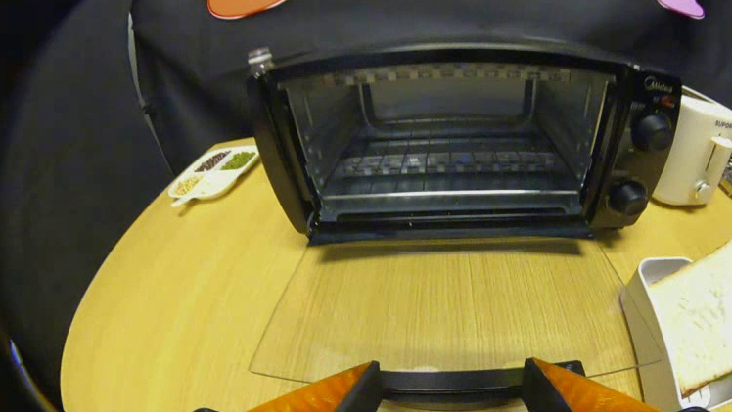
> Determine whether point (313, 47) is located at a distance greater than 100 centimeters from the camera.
No.
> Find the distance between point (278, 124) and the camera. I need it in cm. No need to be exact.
Close to 24 centimeters.
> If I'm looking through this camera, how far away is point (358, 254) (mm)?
Approximately 312 millimeters.
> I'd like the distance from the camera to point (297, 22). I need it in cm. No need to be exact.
54 centimeters from the camera.
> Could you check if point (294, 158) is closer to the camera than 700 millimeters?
Yes.
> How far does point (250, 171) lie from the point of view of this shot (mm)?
Around 524 millimeters.
